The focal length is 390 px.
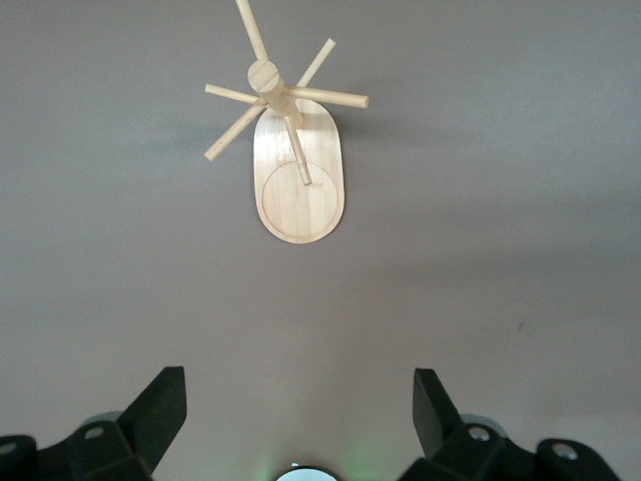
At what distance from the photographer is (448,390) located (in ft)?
2.197

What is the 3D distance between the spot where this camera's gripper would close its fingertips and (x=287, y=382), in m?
0.538

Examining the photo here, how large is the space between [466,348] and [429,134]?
35.8 centimetres

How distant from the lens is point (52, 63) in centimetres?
57.8

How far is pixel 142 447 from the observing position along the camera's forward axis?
0.117 metres

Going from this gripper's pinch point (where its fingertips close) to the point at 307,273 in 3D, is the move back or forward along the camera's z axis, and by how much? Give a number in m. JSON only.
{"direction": "forward", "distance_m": 0.470}

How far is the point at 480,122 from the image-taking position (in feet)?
1.928

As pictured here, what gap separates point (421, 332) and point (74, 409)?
625mm

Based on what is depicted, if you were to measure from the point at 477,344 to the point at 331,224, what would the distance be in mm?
321

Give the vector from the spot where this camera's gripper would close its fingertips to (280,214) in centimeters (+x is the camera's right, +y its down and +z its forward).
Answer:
(-5.7, -10.9, 44.4)

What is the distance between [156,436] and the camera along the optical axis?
4.93 inches

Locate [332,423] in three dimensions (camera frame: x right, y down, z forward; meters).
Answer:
(0.015, 0.316, 0.683)

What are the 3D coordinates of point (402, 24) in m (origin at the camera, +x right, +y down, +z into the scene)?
(0.115, -0.322, 0.564)

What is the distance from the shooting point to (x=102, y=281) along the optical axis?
64.0 centimetres

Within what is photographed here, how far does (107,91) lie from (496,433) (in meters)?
0.672

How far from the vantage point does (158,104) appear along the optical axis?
1.927ft

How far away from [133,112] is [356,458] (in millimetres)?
692

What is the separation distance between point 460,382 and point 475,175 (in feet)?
1.150

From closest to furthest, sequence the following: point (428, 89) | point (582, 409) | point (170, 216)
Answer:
1. point (428, 89)
2. point (170, 216)
3. point (582, 409)

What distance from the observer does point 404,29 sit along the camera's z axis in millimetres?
565

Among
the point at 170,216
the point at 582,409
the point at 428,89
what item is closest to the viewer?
the point at 428,89

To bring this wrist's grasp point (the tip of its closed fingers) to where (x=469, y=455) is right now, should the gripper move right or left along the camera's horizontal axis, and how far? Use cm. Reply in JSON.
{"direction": "right", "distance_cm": 4.7}

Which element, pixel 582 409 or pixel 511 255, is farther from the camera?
pixel 582 409

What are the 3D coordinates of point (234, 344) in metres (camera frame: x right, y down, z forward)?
(-0.151, 0.169, 0.658)

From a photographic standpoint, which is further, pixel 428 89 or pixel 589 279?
pixel 589 279

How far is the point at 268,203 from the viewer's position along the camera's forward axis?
606 millimetres

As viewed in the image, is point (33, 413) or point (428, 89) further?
point (33, 413)
